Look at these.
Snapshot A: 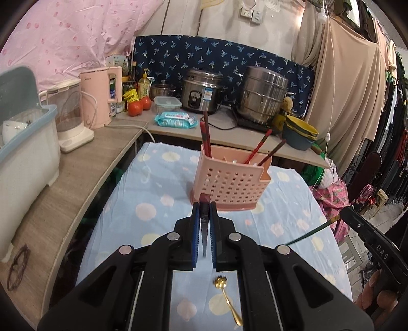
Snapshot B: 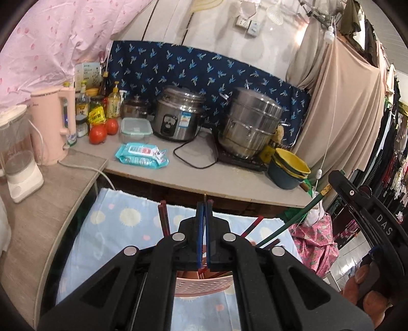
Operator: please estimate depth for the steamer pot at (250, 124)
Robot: ~0.662 meters
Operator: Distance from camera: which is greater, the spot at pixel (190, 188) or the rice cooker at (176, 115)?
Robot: the rice cooker at (176, 115)
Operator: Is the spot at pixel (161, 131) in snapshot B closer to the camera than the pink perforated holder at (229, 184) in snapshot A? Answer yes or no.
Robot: no
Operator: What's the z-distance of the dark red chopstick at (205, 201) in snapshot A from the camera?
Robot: ~0.124 meters
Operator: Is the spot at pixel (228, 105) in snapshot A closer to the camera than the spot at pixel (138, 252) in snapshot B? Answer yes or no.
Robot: no
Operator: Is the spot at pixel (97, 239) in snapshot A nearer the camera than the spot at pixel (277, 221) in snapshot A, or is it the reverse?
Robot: the spot at pixel (97, 239) in snapshot A
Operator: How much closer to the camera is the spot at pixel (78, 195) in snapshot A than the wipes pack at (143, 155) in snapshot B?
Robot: 0.270 meters
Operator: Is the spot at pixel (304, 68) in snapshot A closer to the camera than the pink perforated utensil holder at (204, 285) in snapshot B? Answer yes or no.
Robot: no
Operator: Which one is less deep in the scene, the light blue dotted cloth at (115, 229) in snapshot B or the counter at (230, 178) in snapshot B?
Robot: the light blue dotted cloth
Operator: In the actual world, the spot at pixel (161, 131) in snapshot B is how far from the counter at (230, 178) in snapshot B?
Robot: ~0.397 meters
